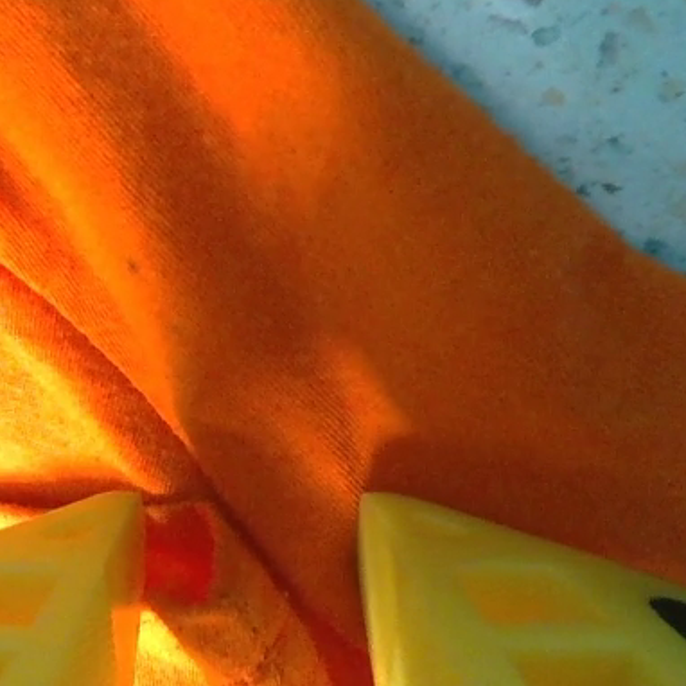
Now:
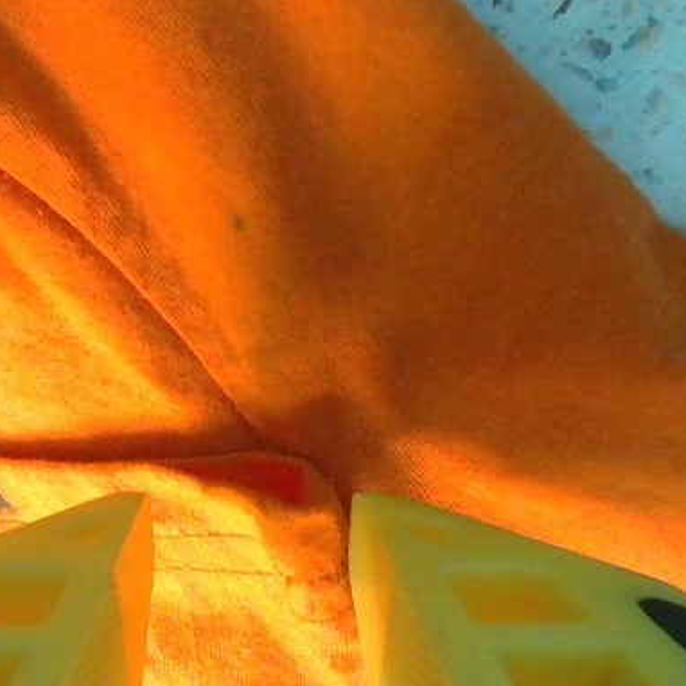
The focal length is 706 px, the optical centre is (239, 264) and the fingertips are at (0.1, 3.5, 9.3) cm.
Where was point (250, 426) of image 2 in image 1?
[200, 471]
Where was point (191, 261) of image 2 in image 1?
[118, 295]
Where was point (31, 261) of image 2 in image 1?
out of view
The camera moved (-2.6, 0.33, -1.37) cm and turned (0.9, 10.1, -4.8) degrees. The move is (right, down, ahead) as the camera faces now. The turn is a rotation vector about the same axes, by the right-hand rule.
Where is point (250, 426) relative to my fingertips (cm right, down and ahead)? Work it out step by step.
Match in image 1: (200, 471)
Lens distortion: small
With the camera's turn undone = (200, 471) rotated by (-0.9, -10.1, 4.8) degrees = (54, 480)
Disparity in x = 54 - 250 = -196 px
Pixels from centre = 54 - 239 = -185 px
Depth = (focal length · move right - pixels from centre · move ahead) / disparity = (706 · (-2.6) - (-185) · (-1.37)) / (-196) = (-1835.6 - 253.45) / (-196) = -2089.05 / (-196) = 10.7 cm
Right of the camera = (x - centre x) · depth / focal length = (250 - 239) · 10.7 / 706 = 0.2 cm
Down from the camera = (y - centre y) · depth / focal length = (426 - 264) · 10.7 / 706 = 2.5 cm
Offset = (right, down, depth) - fingertips = (0.2, 2.5, 10.7) - (0.1, 3.5, 9.3) = (0.1, -1.0, 1.4) cm
Between the fingers? no
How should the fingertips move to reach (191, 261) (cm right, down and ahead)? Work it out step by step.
Match in image 1: (118, 295)
Lens distortion: small
With the camera's turn undone = (118, 295) rotated by (-0.9, -10.1, 4.8) degrees = (-18, 292)
Disparity in x = -18 - 191 = -209 px
Pixels from centre = -18 - 239 = -257 px
Depth = (focal length · move right - pixels from centre · move ahead) / disparity = (706 · (-2.6) - (-257) · (-1.37)) / (-209) = (-1835.6 - 352.09) / (-209) = -2187.69 / (-209) = 10.5 cm
Right of the camera = (x - centre x) · depth / focal length = (191 - 239) · 10.5 / 706 = -0.7 cm
Down from the camera = (y - centre y) · depth / focal length = (261 - 264) · 10.5 / 706 = 0.0 cm
Offset = (right, down, depth) - fingertips = (-0.7, 0.0, 10.5) - (0.1, 3.5, 9.3) = (-0.8, -3.5, 1.2) cm
Between the fingers? no
